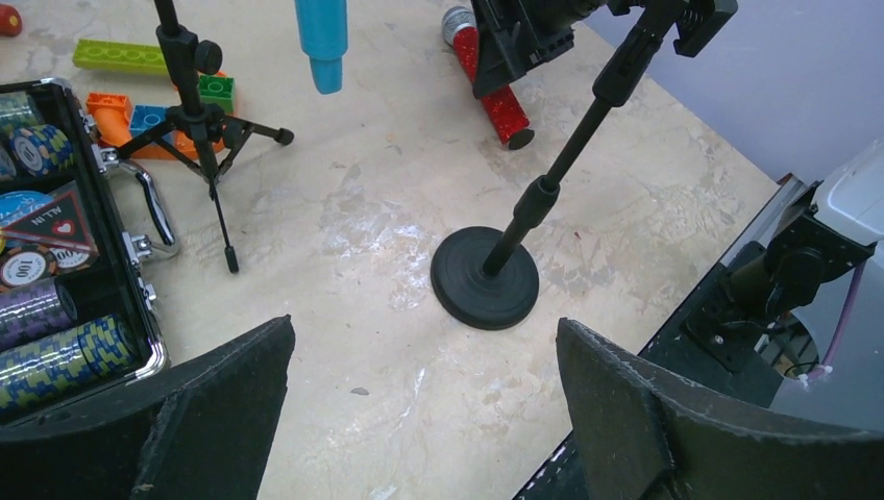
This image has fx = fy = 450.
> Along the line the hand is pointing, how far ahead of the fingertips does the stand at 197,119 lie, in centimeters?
22.3 cm.
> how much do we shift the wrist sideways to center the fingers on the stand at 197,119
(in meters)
0.184 m to the left.
